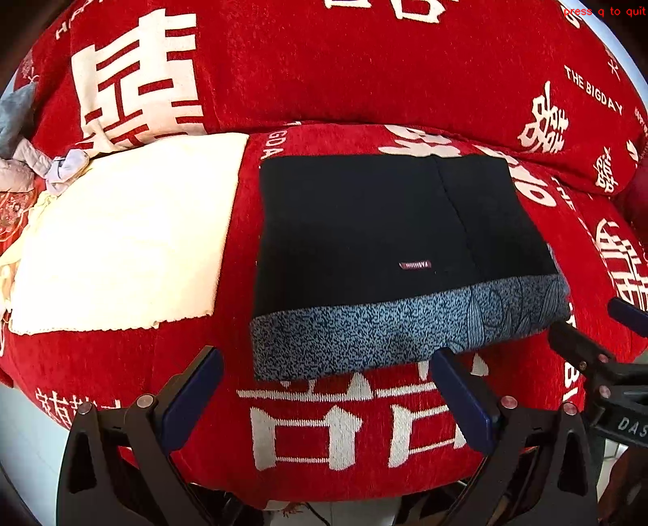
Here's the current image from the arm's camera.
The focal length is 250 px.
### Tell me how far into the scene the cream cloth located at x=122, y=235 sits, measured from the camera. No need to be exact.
241 mm

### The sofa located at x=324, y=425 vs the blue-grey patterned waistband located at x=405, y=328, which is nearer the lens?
the blue-grey patterned waistband

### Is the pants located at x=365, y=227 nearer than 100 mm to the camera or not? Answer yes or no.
no

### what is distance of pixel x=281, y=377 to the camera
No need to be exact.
129 mm

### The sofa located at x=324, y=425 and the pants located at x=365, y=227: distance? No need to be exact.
148 mm

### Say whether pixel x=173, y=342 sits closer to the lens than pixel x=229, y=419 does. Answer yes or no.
no

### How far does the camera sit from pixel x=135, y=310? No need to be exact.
201 mm

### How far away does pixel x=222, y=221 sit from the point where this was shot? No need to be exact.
253 mm

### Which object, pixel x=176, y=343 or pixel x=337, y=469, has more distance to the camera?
pixel x=176, y=343

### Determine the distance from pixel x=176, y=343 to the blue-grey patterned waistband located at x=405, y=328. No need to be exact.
189 mm

